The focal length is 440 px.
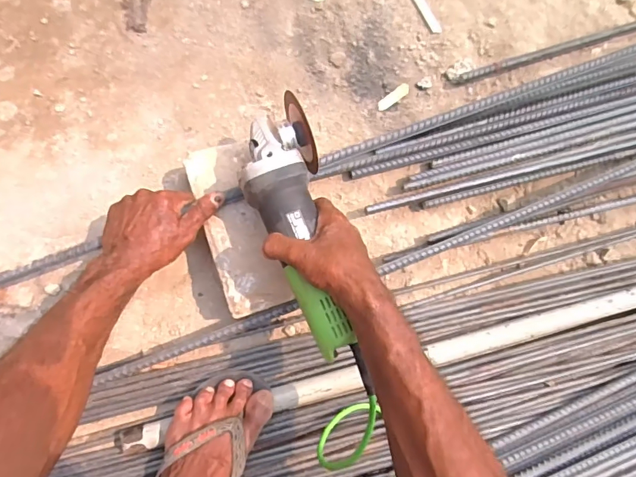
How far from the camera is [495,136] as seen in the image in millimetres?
656

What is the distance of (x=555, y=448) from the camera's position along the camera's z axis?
602 mm

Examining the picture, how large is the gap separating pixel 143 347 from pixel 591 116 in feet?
2.39

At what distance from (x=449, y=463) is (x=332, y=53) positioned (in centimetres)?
55.6

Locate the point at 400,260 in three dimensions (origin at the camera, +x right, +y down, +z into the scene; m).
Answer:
(0.109, 0.029, 0.586)

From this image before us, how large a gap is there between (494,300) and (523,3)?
45.0 centimetres

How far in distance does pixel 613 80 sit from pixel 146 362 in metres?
0.77

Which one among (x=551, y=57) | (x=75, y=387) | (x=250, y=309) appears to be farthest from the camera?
(x=551, y=57)

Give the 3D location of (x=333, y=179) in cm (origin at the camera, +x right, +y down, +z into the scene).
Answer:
(2.3, -8.6, 64.9)

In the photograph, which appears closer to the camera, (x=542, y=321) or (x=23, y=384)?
(x=23, y=384)

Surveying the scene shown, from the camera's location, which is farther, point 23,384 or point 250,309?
point 250,309

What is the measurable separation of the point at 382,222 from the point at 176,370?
0.35m

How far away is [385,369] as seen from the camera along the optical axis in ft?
1.21

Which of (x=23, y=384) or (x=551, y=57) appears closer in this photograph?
(x=23, y=384)

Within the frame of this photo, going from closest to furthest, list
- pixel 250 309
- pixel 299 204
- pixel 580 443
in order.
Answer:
pixel 299 204, pixel 250 309, pixel 580 443

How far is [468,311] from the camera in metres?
0.64

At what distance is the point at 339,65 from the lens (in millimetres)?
661

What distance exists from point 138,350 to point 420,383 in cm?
39.9

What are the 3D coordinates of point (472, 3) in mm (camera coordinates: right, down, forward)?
(231, -350, 658)

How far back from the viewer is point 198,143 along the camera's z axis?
62.9cm

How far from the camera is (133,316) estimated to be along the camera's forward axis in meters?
0.59

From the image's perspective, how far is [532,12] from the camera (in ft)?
2.18

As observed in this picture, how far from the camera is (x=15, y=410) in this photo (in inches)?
12.18
